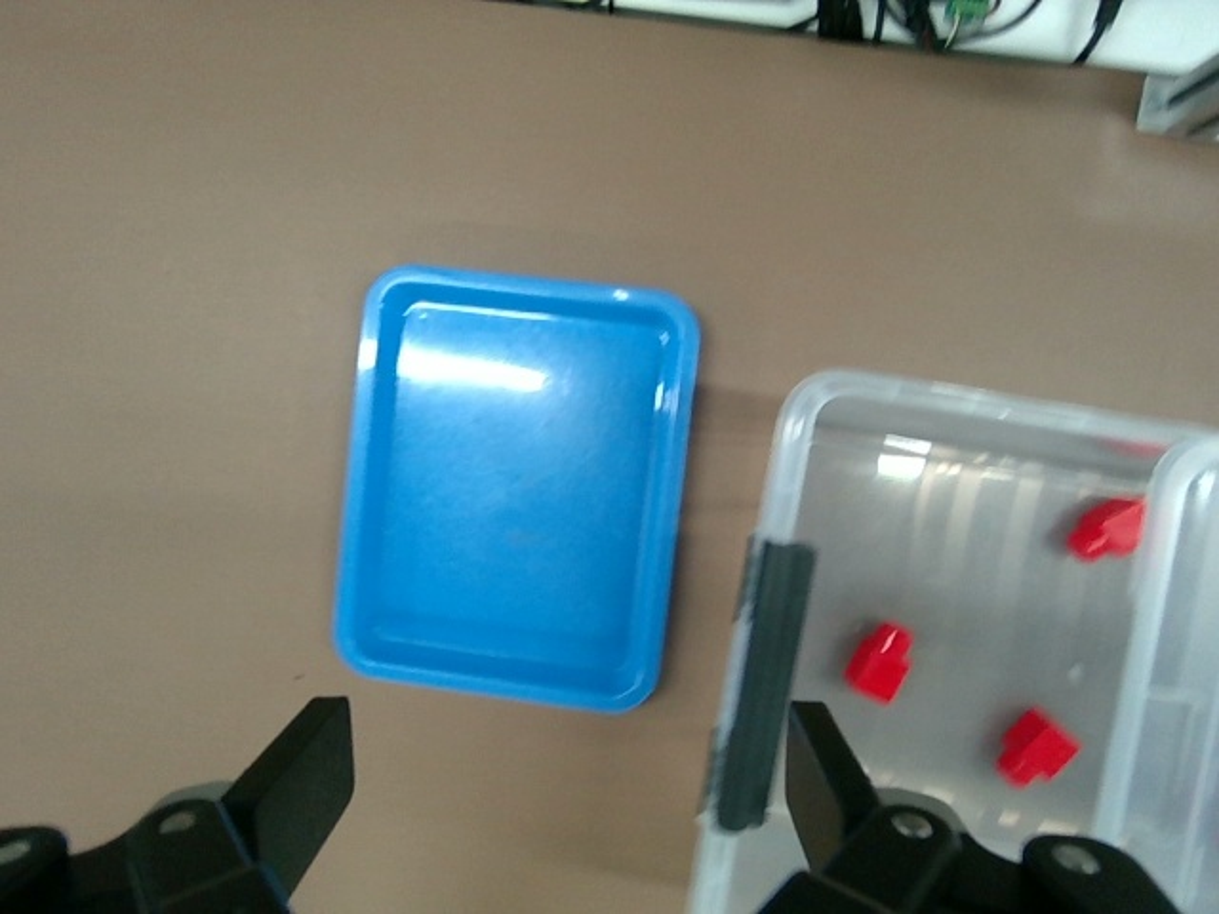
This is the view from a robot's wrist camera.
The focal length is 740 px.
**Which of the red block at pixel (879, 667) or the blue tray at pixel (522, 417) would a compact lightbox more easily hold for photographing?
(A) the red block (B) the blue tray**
A

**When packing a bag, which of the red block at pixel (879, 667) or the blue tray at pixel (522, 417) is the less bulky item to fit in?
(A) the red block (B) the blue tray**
A

